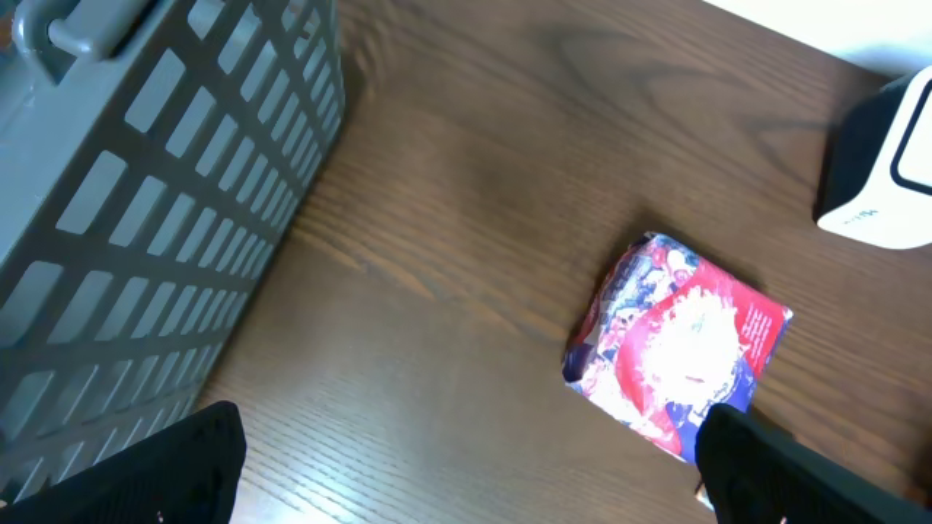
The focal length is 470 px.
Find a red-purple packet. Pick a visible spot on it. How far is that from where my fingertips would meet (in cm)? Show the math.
Where the fingertips would meet: at (464, 430), depth ≈ 9.5 cm
Red-purple packet: at (677, 336), depth ≈ 32.3 cm
Ahead = object depth - fingertip depth = 32.3 - 9.5 = 22.8 cm
Right of the fingertips ≈ 14.4 cm
Down from the fingertips ≈ 1.7 cm
Straight-line distance = √(ahead² + right² + down²) = √(22.8² + 14.4² + 1.7²) = 27.0 cm
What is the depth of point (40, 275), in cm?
13.4
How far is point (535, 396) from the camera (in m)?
0.373
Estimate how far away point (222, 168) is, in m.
0.205
